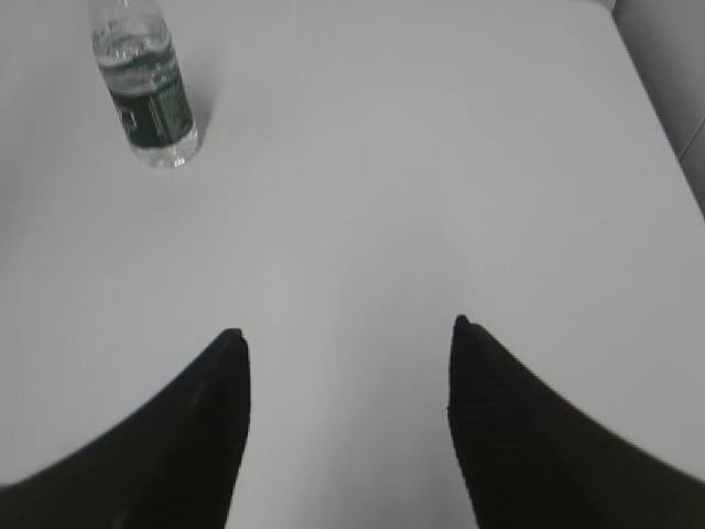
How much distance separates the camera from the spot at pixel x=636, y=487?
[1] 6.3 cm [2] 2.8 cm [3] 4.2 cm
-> 1
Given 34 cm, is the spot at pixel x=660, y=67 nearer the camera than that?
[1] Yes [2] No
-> 2
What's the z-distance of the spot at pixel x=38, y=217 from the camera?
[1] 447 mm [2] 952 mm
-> 1
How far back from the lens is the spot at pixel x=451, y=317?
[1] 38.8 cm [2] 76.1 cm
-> 1
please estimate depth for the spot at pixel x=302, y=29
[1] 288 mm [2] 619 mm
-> 2
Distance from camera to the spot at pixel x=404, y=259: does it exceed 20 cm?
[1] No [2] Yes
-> 2
